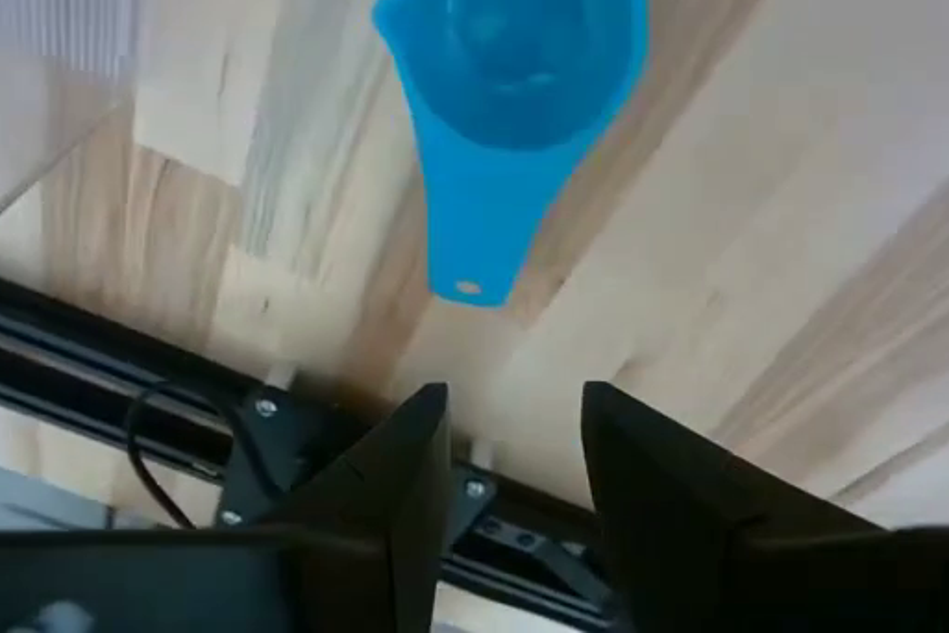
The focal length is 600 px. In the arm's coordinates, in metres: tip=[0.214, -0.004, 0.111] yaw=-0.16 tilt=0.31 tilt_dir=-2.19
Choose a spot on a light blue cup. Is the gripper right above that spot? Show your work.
Light blue cup: at (517, 39)
Where the gripper would land: (533, 195)
Gap right in the image ≈ -0.009 m
Gap up in the image ≈ 0.041 m
Image right, in the arm's axes = (cos(yaw), sin(yaw)) = (cos(-0.16), sin(-0.16)) = (0.987, -0.159)
Image up, in the arm's axes = (-sin(yaw), cos(yaw)) = (0.159, 0.987)
Move = gap right * image right + gap up * image up = -0.009 * (0.987, -0.159) + 0.041 * (0.159, 0.987) = (-0.002, 0.042) m
New position = tip + move = (0.214, -0.004) + (-0.002, 0.042) = (0.212, 0.038) m
Distance to move = sqrt((-0.002)^2 + 0.042^2) = 0.042 m
Lined up (within 0.02 m)? 0.042 >= 0.02, so no
